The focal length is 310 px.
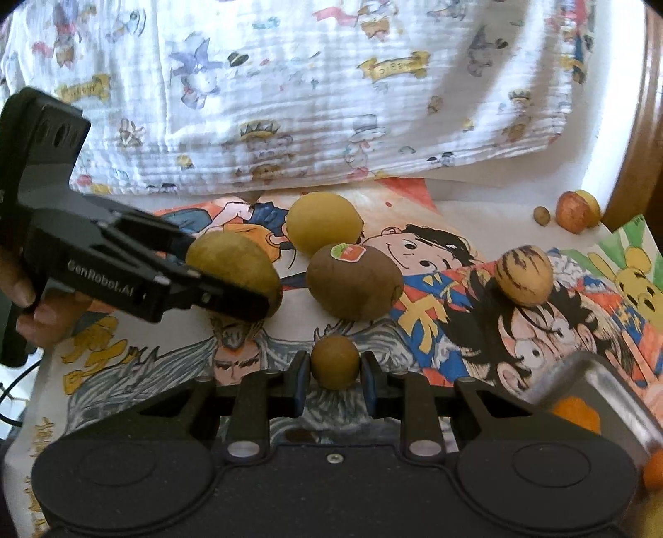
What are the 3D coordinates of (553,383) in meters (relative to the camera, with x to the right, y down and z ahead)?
(0.147, 0.066, 0.163)

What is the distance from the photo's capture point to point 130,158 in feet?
0.784

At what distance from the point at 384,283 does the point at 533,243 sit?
270mm

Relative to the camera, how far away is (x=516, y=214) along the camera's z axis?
38.4cm

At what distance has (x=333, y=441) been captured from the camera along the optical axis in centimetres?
14.3

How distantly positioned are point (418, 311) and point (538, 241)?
24.5 centimetres

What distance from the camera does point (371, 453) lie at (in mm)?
54

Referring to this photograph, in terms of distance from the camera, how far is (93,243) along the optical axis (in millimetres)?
103

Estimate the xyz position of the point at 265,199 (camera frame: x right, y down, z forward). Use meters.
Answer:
(-0.075, -0.094, 0.325)

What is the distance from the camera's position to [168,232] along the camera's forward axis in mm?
197

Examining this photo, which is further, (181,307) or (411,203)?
(411,203)

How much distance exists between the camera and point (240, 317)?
6.36 inches

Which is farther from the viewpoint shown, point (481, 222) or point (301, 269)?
point (481, 222)

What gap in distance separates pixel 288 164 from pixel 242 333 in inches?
6.96

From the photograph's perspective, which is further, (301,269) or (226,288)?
(301,269)

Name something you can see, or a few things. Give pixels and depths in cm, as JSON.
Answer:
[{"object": "small brown fruit", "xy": [335, 362], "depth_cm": 13.5}]

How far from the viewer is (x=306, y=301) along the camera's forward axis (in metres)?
0.219

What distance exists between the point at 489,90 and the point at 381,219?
0.688ft
